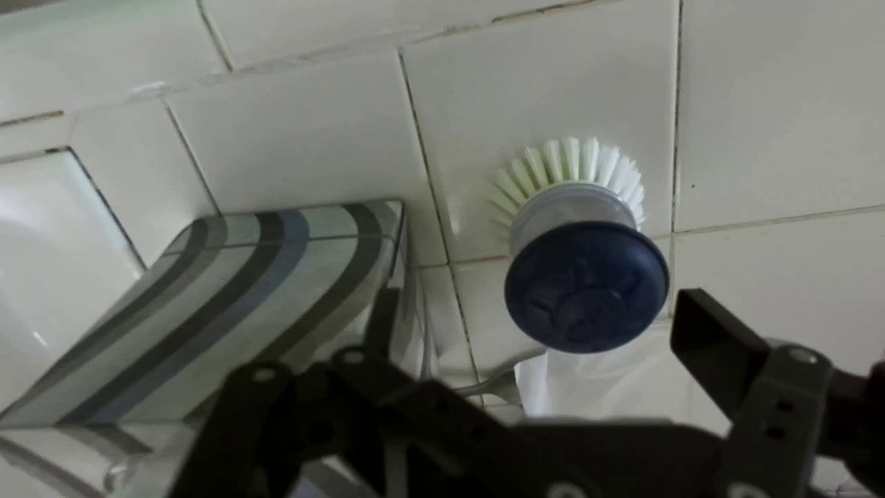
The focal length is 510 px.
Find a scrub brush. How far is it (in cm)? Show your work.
Location: (572, 163)
Endpoints: (495, 182), (641, 184)
Span in pixels = √((641 − 495)² + (184 − 182)²) = 146 px
Actual span ≈ 6.6 cm
Distance from the camera = focal length × actual span / span in pixels = 510 × 6.6 / 146 = 23.1 cm
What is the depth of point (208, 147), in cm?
24.1
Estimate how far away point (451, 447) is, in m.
0.082
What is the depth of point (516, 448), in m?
0.079
